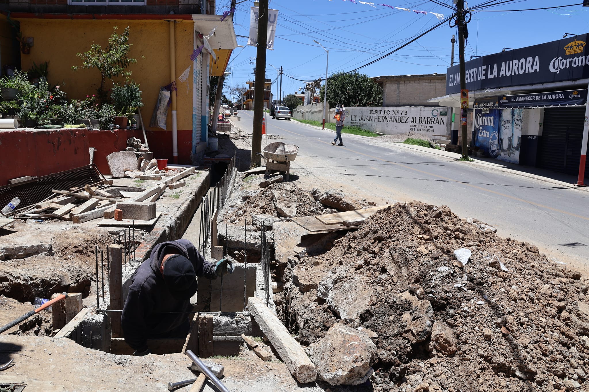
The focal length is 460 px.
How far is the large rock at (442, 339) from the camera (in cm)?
362.5
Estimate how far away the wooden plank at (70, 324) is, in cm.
410.5
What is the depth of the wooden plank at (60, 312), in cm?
427.7
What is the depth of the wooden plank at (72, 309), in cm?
431.2
